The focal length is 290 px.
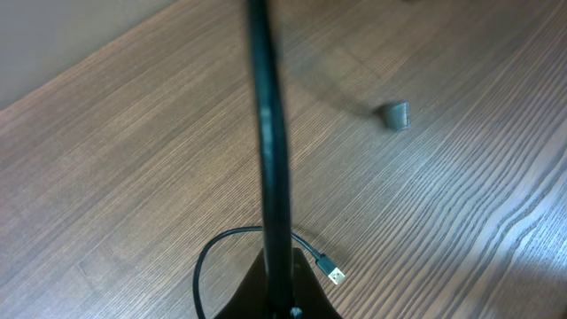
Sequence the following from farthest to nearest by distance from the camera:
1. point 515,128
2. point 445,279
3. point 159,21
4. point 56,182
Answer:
point 159,21, point 515,128, point 56,182, point 445,279

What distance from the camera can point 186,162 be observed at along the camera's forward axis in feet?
1.282

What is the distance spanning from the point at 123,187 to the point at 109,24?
0.932 feet

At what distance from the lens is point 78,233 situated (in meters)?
0.354

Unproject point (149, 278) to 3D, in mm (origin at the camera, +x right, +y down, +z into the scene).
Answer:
(-157, 138, 332)

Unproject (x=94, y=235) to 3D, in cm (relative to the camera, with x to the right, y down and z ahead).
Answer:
(-23.5, 9.3, 35.3)

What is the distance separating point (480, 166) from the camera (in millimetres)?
385

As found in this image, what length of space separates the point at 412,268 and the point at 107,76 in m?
0.517

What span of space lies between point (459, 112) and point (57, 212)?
0.568m

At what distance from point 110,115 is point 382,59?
42.8cm

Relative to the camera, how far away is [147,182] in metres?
0.380

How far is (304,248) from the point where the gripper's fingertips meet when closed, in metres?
0.260

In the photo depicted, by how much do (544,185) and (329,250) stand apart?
0.982 ft

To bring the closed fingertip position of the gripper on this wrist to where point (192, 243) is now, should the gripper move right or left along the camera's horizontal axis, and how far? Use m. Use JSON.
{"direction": "left", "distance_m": 0.110}

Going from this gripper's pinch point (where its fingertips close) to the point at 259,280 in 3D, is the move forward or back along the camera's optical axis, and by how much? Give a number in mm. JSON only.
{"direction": "back", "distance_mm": 26}

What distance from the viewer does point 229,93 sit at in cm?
43.6

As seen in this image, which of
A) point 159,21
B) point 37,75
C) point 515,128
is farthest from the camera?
point 159,21

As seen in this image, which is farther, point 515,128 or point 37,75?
point 37,75

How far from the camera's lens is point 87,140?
16.00 inches

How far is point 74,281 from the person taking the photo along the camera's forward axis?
33.2 cm

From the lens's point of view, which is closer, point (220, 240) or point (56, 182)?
point (220, 240)

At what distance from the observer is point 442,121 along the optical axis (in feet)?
1.353

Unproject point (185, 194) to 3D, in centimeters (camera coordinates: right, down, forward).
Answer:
(-12.8, 4.4, 37.3)

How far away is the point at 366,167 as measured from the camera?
1.265ft

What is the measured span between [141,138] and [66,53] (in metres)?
0.200

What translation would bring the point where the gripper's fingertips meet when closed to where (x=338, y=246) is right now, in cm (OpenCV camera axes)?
(6.7, 7.0, 24.9)

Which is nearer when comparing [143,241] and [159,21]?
[143,241]
